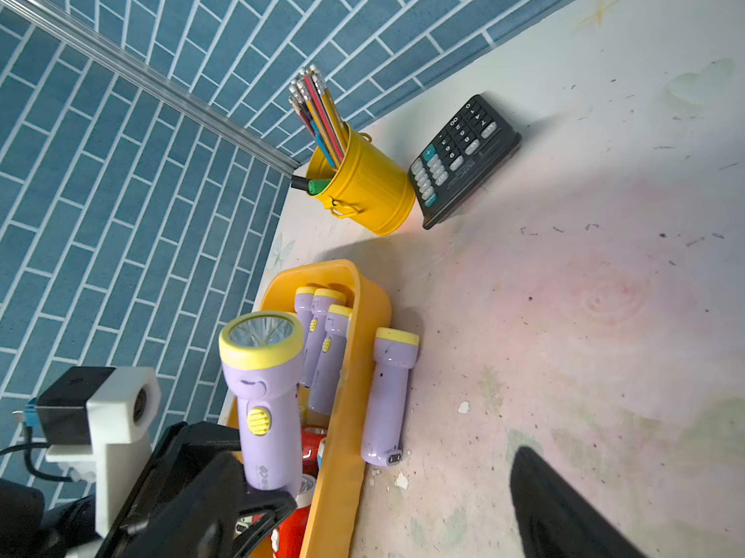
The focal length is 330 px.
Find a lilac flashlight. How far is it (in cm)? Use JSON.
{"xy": [396, 343], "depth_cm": 32.8}
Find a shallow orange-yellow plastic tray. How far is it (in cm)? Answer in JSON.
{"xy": [340, 438], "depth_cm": 31.5}
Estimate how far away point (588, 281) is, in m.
0.257
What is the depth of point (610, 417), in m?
0.220
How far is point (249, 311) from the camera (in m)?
0.802
